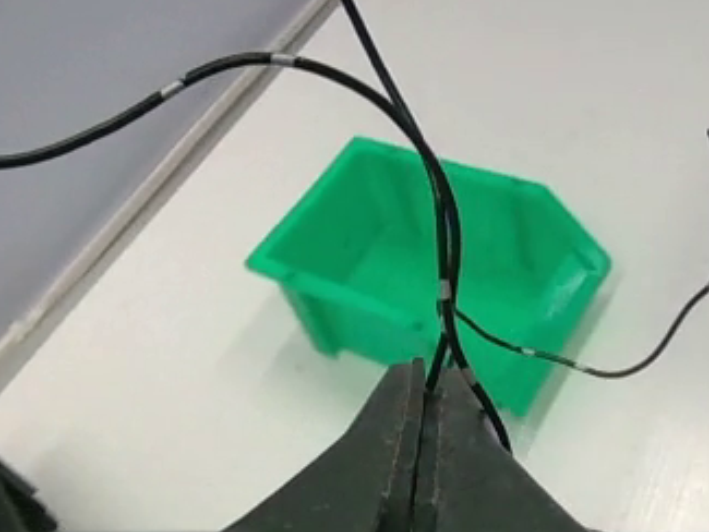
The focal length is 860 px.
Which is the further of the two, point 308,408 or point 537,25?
point 537,25

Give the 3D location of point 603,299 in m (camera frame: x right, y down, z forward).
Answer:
(0.156, 0.021, 0.522)

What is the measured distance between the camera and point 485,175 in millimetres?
514

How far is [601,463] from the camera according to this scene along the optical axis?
1.483ft

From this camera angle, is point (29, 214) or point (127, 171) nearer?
point (29, 214)

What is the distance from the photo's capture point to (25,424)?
1.931 feet

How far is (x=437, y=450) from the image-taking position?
101 millimetres

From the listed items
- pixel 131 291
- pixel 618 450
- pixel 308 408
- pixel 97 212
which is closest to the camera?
pixel 618 450

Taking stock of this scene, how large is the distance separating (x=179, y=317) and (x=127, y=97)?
0.651 ft

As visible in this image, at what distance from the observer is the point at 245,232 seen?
25.75 inches

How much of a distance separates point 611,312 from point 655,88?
21.8 cm

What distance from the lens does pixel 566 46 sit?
2.285 ft

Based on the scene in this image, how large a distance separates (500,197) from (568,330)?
0.09 m

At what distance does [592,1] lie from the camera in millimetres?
728

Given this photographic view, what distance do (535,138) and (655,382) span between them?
0.763 feet

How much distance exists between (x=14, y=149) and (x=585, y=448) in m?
0.44

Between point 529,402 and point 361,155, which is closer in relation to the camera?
point 529,402

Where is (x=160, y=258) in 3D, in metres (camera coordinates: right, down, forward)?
(-0.142, -0.005, 0.660)

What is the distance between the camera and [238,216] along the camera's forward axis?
0.67 m

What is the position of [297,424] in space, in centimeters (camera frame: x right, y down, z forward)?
(-3.3, 9.6, 52.6)

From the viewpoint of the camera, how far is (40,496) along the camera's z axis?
0.55 metres

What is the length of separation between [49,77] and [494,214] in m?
0.34

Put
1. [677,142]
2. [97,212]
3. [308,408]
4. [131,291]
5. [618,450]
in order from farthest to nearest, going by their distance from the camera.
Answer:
[97,212] → [131,291] → [677,142] → [308,408] → [618,450]
